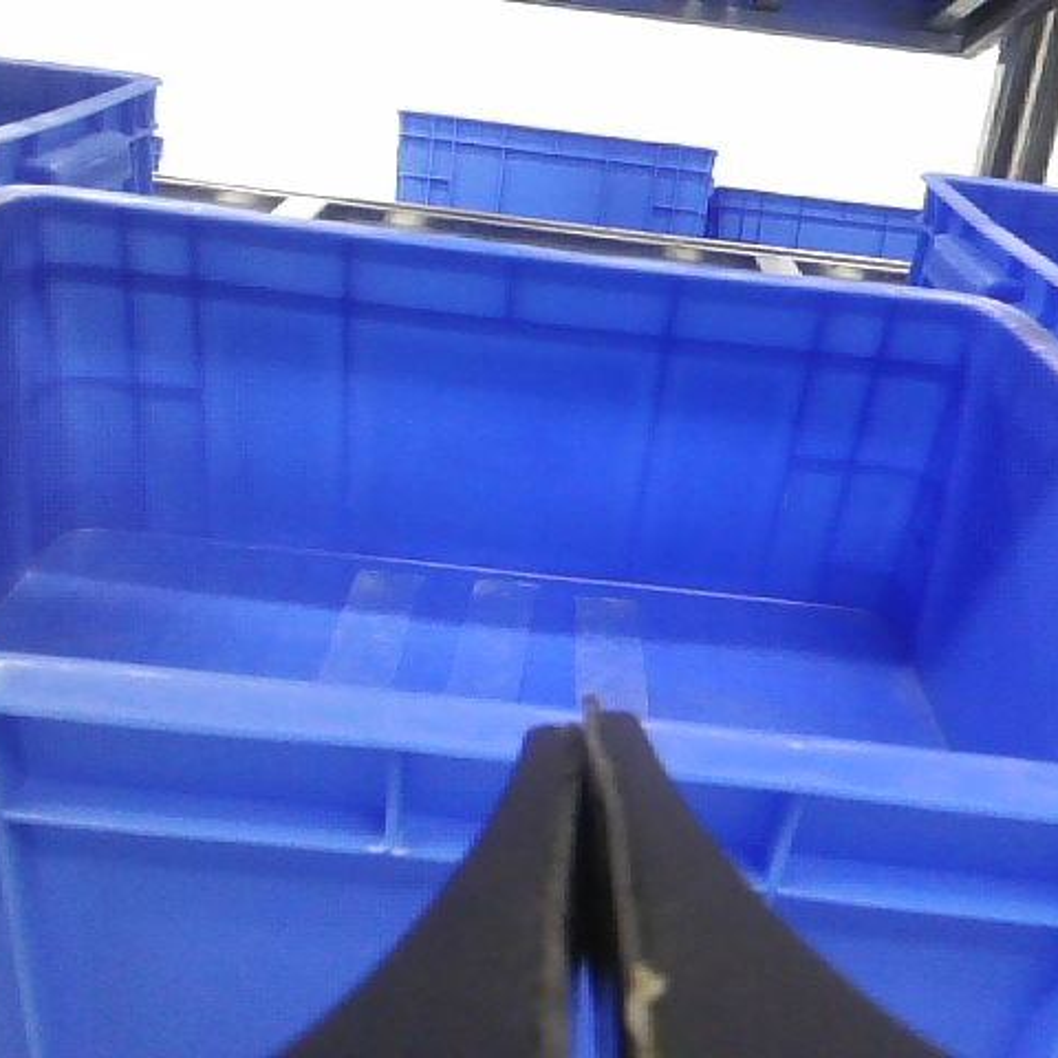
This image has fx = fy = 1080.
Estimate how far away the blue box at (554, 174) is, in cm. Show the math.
Real size ≈ 41.8 cm
Opposite edges: (399, 155), (707, 193)
Apparent size = sqrt((707 - 399)^2 + (193 - 155)^2) = 310 px
Distance from the camera = focal length * real size / apparent size = 1080 * 41.8 / 310 = 145.6 cm
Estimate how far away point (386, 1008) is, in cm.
6.7
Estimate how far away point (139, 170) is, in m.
0.714
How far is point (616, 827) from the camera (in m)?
0.089
